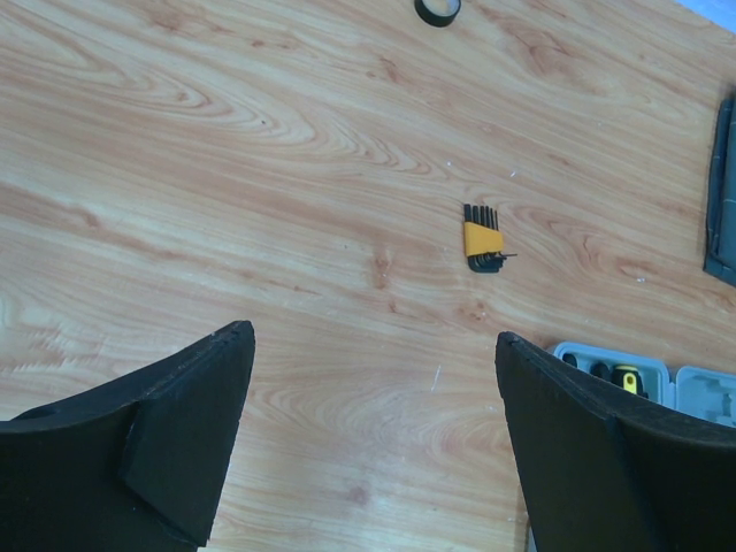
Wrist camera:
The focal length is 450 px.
Please compare the spot at pixel column 185, row 452 and the spot at pixel column 705, row 306 and say which is nearer to the camera. Answer: The spot at pixel column 185, row 452.
What's the camera's distance to the spot at pixel column 208, row 492 (centimetres)? Roughly is fine. Spell it out. Answer: Eleven centimetres.
The spot at pixel column 100, row 86: more than 20 centimetres from the lens or not? Answer: Yes.
What's the spatial distance between the spot at pixel column 208, row 492 and the spot at pixel column 705, row 306 (centimetres)? Roughly is fine. Spell it out. Answer: Fifty-one centimetres.
